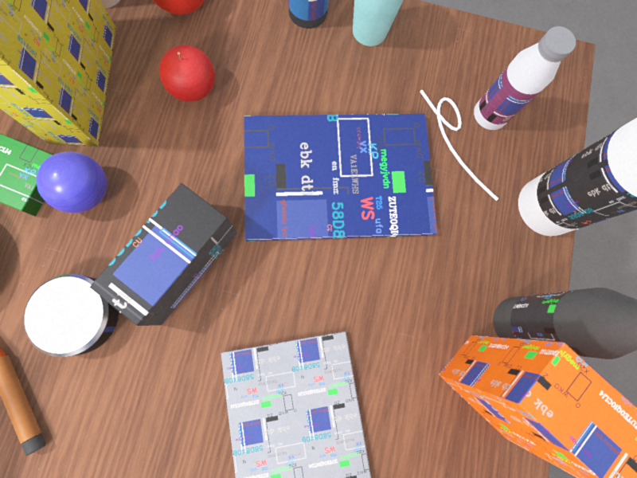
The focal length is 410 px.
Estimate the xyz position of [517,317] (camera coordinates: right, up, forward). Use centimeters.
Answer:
(20.8, -8.2, 43.3)

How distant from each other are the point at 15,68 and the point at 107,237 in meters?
0.193

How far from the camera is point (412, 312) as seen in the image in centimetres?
48.1

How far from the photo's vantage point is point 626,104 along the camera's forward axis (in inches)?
55.86

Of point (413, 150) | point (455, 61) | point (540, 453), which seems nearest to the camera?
point (540, 453)

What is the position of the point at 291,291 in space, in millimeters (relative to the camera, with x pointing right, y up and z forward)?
(-31, -60, 478)

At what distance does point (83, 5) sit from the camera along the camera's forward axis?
45.0 cm

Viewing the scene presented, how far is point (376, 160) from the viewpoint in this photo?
503 millimetres

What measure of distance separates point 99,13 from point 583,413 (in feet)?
2.060

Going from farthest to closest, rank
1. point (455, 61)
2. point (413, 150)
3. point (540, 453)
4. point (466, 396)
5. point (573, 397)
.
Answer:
point (455, 61) > point (413, 150) > point (466, 396) > point (540, 453) > point (573, 397)

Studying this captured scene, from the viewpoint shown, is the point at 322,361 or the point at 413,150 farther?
the point at 413,150

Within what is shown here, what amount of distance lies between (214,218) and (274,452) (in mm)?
252

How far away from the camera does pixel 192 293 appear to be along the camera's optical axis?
0.471m

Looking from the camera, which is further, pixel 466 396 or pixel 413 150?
pixel 413 150

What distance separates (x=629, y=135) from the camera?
34.7cm

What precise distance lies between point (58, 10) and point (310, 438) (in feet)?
1.648

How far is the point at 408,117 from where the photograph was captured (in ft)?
1.696

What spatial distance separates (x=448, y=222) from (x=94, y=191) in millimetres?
406

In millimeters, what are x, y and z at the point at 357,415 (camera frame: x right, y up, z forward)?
(42, -190, 446)

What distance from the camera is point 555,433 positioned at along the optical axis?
30.0 cm

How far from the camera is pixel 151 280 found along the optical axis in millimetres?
398

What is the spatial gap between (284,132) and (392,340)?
0.278 m
